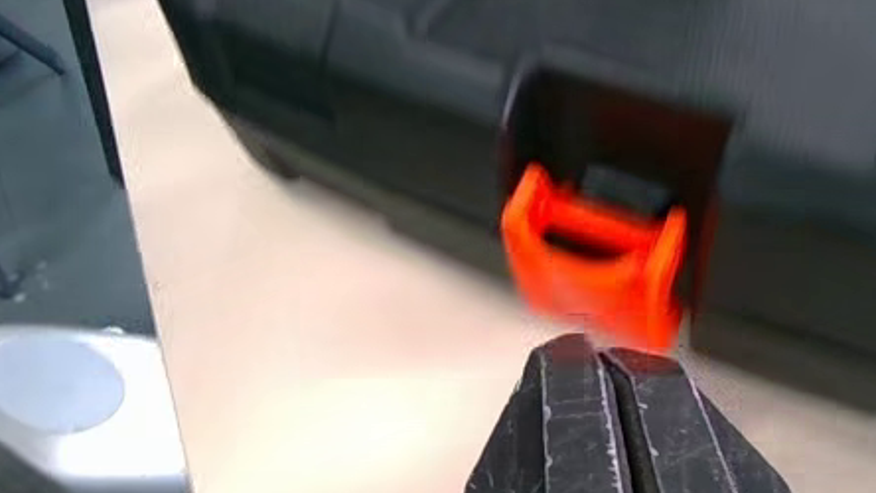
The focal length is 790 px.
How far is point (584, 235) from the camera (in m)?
0.133
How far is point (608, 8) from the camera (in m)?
0.138
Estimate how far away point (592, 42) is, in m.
0.134
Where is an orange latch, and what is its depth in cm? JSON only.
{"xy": [594, 263], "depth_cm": 13.3}
